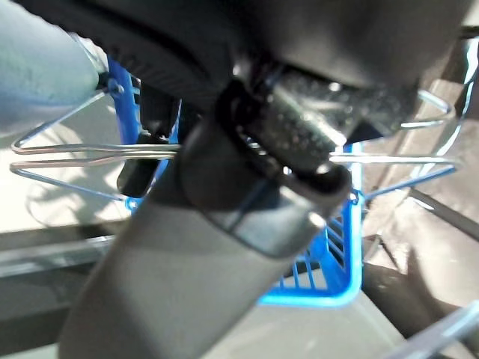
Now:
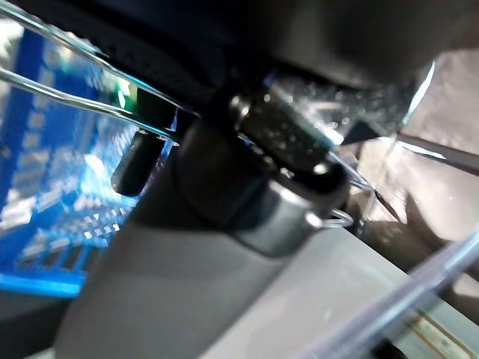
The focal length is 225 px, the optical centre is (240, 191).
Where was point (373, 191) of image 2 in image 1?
[378, 237]
